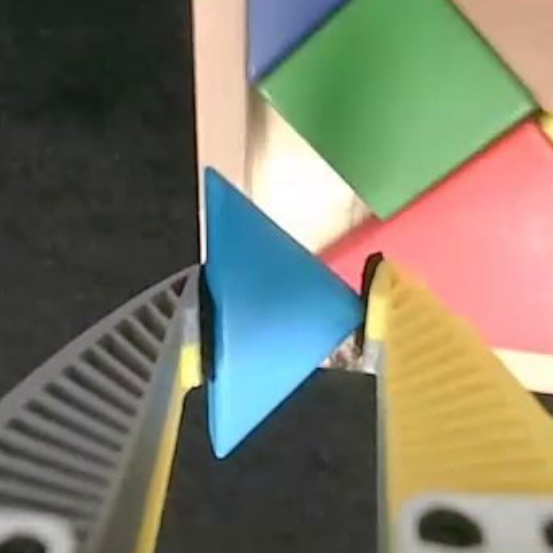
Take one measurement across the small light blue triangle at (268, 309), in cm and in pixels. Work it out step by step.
True size: about 2.5 cm
Opposite edges: (203, 312), (361, 305)
Size in the image = sqrt((361 - 203)^2 + (312 - 305)^2) = 158 px
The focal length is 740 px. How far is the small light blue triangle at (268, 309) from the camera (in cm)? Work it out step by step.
Depth = focal length * true size / size in the image = 740 * 2.5 / 158 = 11.7 cm
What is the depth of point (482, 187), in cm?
14.1
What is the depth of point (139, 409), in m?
0.093
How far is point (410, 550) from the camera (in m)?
0.072
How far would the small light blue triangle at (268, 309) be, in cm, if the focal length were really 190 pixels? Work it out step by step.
Depth = focal length * true size / size in the image = 190 * 2.5 / 158 = 3.0 cm
